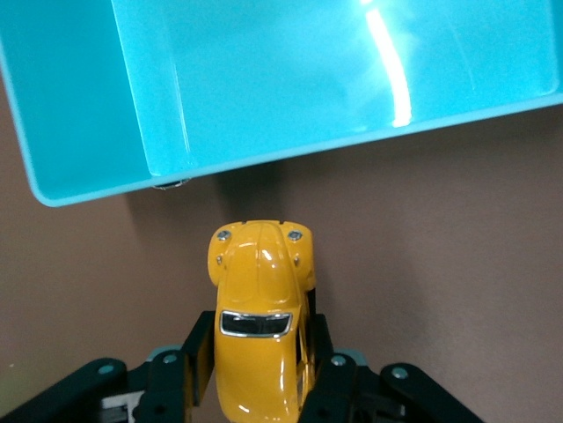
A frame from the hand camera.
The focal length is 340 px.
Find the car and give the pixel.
(260, 325)

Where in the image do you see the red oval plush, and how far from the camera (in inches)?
I can't see the red oval plush here.

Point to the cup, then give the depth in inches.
No cup in view, so I can't say.

